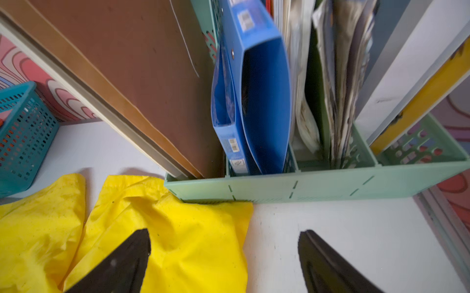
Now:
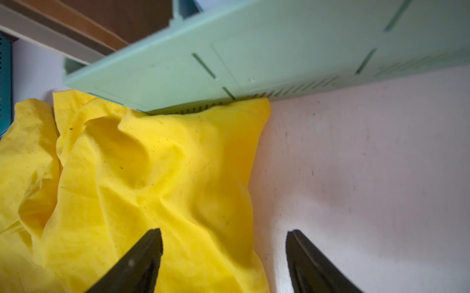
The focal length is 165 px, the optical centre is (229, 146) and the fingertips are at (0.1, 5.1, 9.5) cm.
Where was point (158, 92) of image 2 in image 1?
[201, 193]
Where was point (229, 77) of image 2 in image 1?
[237, 192]
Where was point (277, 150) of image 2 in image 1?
[256, 232]
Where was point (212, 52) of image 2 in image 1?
[236, 186]
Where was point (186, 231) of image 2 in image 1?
[197, 287]
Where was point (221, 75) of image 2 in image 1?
[235, 191]
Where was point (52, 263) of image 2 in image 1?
out of view
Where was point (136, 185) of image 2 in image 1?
[168, 248]
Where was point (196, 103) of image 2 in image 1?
[214, 199]
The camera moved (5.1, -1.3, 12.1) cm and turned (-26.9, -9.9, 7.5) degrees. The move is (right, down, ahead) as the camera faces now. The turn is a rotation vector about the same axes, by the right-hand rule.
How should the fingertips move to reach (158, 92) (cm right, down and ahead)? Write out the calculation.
In image 1: (201, 193)
Lens distortion: small
Without the rotation = (201, 193) rotated by (26.9, 9.9, -7.5) degrees = (232, 115)
Disparity in x = 232 - 158 = 74 px
Pixels from centre = 232 - 229 = 3 px
Depth = (focal length * move right - pixels from centre * move ahead) / disparity = (165 * 5.1 - 3 * 12.1) / 74 = (841.5 - 36.3) / 74 = 805.2 / 74 = 10.9 cm
Right of the camera: about -4.7 cm
Down from the camera: about -3.3 cm
Offset = (right, down, depth) - fingertips = (-4.7, -3.3, 10.9) - (0.1, 5.1, 9.5) = (-4.8, -8.4, 1.4) cm
Is that point where the fingertips would close? no
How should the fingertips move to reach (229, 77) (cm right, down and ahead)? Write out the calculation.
In image 1: (237, 192)
Lens distortion: small
Without the rotation = (237, 192) rotated by (26.9, 9.9, -7.5) degrees = (267, 110)
Disparity in x = 267 - 229 = 38 px
Pixels from centre = 267 - 229 = 38 px
Depth = (focal length * move right - pixels from centre * move ahead) / disparity = (165 * 5.1 - 38 * 12.1) / 38 = (841.5 - 459.8) / 38 = 381.7 / 38 = 10.0 cm
Right of the camera: about 0.0 cm
Down from the camera: about -3.9 cm
Offset = (right, down, depth) - fingertips = (0.0, -3.9, 10.0) - (0.1, 5.1, 9.5) = (-0.1, -9.0, 0.5) cm
Is that point where the fingertips would close? no
